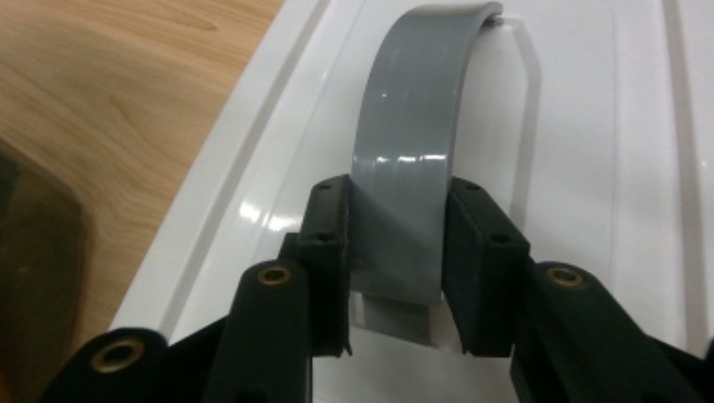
How far back from the surface at (x=521, y=362) is the surface at (x=80, y=337) along the optical axis? Round it.
8 cm
Where along the depth axis is the surface at (x=383, y=235), counting from the camera? Round it.
10 cm
Farther one, the surface at (x=220, y=279) or the surface at (x=330, y=260)?
The surface at (x=220, y=279)
From the camera's point of view, which is nearer: the surface at (x=319, y=343) or the surface at (x=294, y=114)?
The surface at (x=319, y=343)
How far is the surface at (x=294, y=114) located from the surface at (x=521, y=362)? Round it.
15 cm
Distance from the surface at (x=80, y=337) to the surface at (x=383, y=235)? Round it.
13 cm
